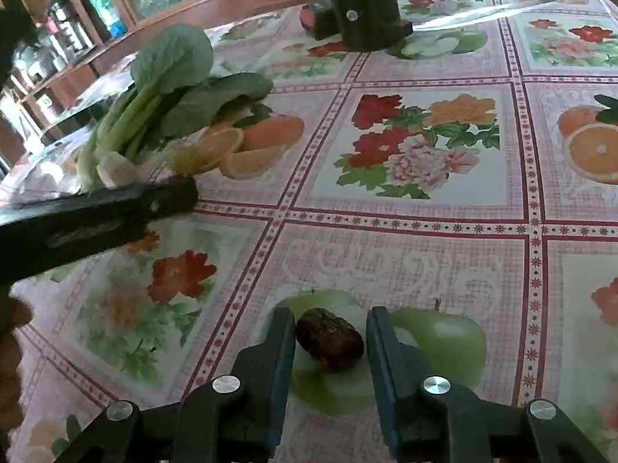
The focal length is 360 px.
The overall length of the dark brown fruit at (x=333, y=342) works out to 26 millimetres.
